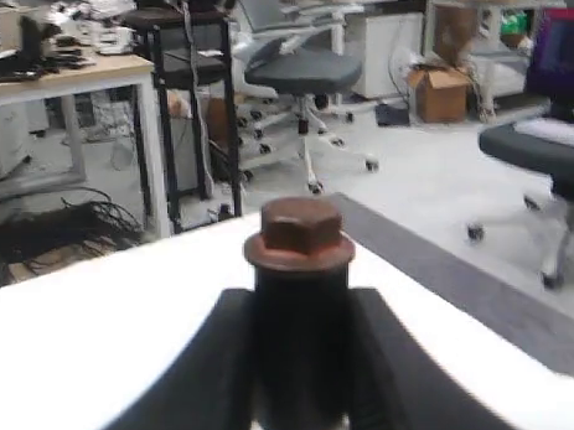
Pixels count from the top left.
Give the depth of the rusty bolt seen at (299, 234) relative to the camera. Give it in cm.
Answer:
11
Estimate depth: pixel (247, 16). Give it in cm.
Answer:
236
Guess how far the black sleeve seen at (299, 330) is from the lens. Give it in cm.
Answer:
11
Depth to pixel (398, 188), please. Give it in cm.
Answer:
260
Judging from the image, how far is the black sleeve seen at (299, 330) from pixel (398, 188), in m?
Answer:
2.54
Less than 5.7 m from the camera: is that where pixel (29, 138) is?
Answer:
yes
